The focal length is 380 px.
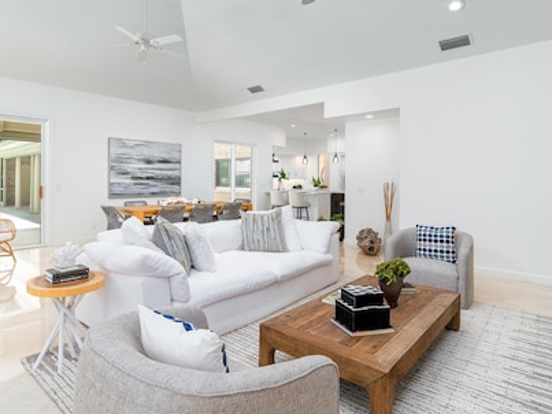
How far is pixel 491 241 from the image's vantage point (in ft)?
17.0

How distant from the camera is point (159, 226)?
323 cm

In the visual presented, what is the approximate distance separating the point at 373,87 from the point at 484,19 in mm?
1677

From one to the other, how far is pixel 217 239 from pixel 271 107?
388 cm

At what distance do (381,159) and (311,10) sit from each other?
3.05 meters

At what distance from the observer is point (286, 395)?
116 cm

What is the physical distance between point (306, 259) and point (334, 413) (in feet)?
8.41

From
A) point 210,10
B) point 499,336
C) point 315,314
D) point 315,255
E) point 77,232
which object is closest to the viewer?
point 315,314

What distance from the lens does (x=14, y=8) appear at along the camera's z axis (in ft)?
13.7

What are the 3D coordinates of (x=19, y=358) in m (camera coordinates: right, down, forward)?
(-1.77, 1.04, 2.46)

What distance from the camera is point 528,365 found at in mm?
2847

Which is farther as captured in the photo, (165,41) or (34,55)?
(34,55)

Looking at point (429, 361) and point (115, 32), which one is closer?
point (429, 361)

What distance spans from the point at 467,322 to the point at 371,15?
3487 mm

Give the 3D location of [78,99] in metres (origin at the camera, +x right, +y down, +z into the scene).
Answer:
(-3.67, -1.99, 6.42)

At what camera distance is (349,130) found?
709cm

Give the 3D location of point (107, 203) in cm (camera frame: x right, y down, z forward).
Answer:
(-332, -7, 701)

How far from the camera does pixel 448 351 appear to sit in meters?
2.97

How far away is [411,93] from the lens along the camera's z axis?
18.1 ft

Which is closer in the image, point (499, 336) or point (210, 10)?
point (499, 336)

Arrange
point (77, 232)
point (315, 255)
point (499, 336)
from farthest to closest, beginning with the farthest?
point (77, 232) → point (315, 255) → point (499, 336)

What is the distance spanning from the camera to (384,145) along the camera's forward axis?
6.79 meters

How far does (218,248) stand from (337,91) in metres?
3.60
